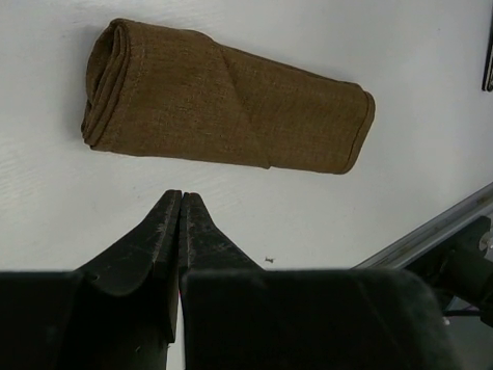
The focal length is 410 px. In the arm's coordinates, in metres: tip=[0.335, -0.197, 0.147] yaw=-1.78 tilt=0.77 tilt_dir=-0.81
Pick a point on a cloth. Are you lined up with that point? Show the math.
Cloth: pixel (172, 95)
Spot straight below the gripper: (99, 136)
Error right in the image: about 0.049 m
Error up in the image: about 0.022 m
Image right, in the arm's axes = (cos(yaw), sin(yaw)) = (cos(-1.78), sin(-1.78)) = (-0.208, -0.978)
Image up, in the arm's axes = (-sin(yaw), cos(yaw)) = (0.978, -0.208)
Move = error right * image right + error up * image up = 0.049 * (-0.208, -0.978) + 0.022 * (0.978, -0.208) = (0.011, -0.052) m
Goal = tip + move = (0.335, -0.197) + (0.011, -0.052) = (0.346, -0.249) m
Length of the move = sqrt(0.011^2 + (-0.052)^2) = 0.053 m
Lined up (within 0.02 m)? 0.053 >= 0.02, so no
